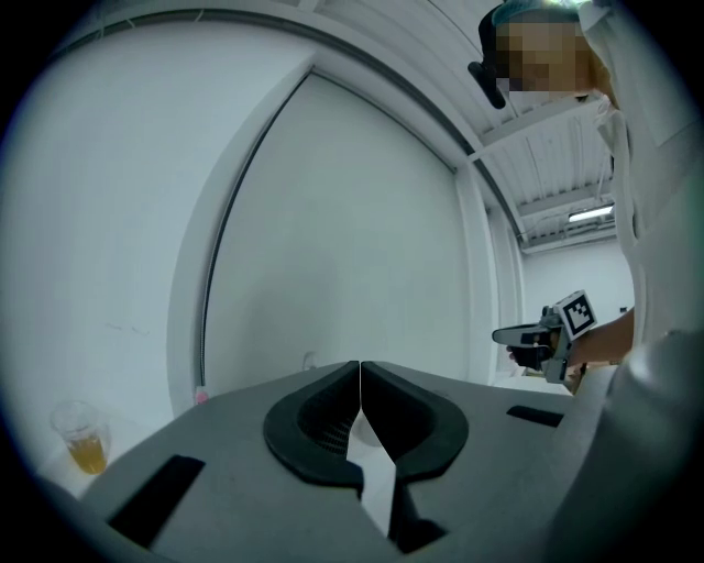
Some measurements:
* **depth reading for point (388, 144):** 0.848 meters
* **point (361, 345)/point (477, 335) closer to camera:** Point (361, 345)
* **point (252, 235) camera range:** 0.430 meters
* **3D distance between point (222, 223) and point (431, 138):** 1.684 meters
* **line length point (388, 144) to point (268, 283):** 1.051 meters
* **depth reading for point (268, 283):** 0.443 meters
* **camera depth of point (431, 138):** 1.110 meters
